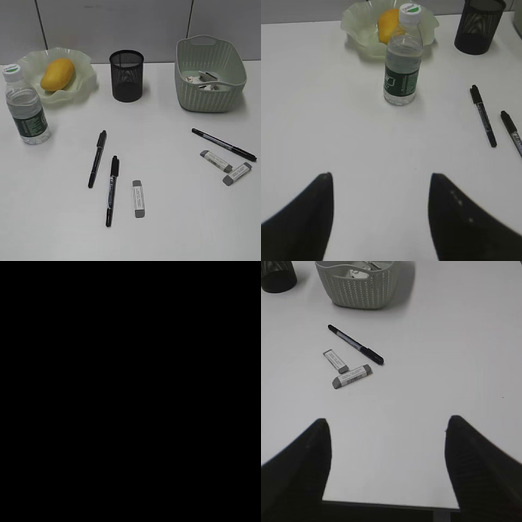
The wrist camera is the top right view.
[request] need to line the fingers up with the bottle seen at column 402, row 60, which way, left or right?
[reply] right
[request] What distance along the pointing axis separates the jaws from the bottle seen at column 402, row 60 (cm)? Round it.
[reply] 32
